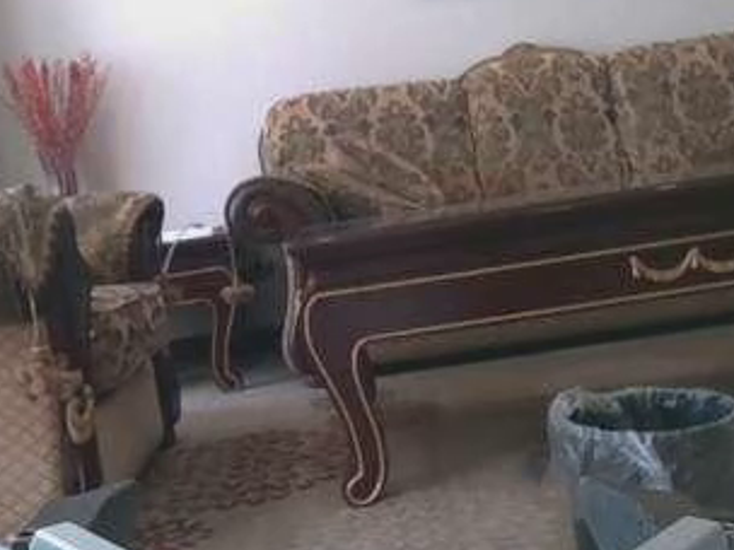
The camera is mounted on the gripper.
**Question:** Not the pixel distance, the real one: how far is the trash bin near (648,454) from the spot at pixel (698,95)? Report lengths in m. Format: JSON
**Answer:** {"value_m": 2.66}

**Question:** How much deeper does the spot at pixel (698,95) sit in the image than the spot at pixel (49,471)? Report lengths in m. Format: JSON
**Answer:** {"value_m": 1.94}

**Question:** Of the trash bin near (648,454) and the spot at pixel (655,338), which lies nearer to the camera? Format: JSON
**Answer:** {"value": "trash bin near (648,454)"}

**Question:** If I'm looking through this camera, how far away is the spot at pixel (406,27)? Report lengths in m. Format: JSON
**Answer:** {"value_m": 3.76}

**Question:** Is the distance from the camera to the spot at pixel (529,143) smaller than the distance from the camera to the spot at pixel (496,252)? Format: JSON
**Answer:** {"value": false}

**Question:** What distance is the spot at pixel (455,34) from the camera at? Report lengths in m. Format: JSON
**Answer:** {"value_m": 3.77}

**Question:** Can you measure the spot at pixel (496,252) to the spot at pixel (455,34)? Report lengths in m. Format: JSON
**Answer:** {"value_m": 2.22}

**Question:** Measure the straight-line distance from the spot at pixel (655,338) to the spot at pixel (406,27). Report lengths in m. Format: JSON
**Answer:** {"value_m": 1.60}

